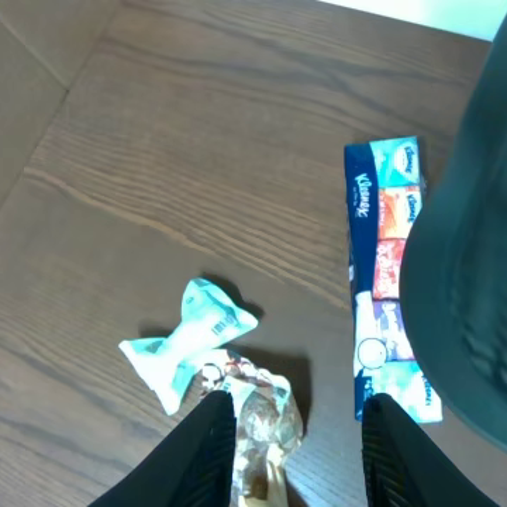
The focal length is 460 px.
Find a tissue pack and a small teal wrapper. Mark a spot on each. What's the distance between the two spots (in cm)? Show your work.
Tissue pack: at (387, 282), depth ≈ 41.3 cm
Small teal wrapper: at (190, 338), depth ≈ 44.7 cm
Offset across the image ≈ 19.5 cm
Depth offset = 44.7 − 41.3 = 3.4 cm
Distance = √(offset across the image² + depth offset²) = √(19.5² + 3.4²) = 19.8 cm
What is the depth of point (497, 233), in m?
0.434
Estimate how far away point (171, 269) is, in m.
0.515
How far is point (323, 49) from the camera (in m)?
0.563
